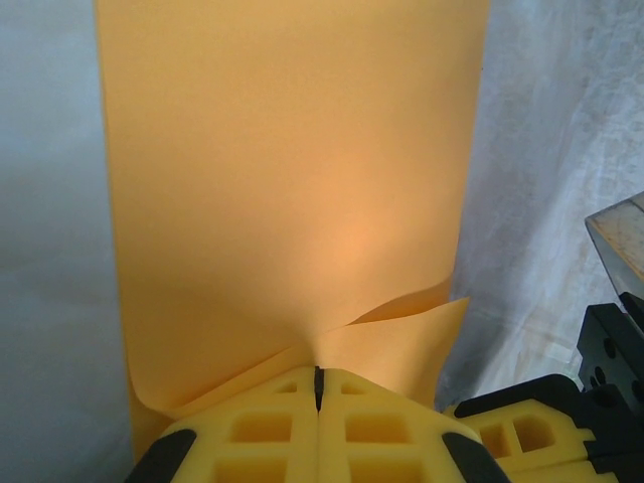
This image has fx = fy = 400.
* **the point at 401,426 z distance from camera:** 7cm
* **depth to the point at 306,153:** 8cm
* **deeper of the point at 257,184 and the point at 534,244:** the point at 534,244
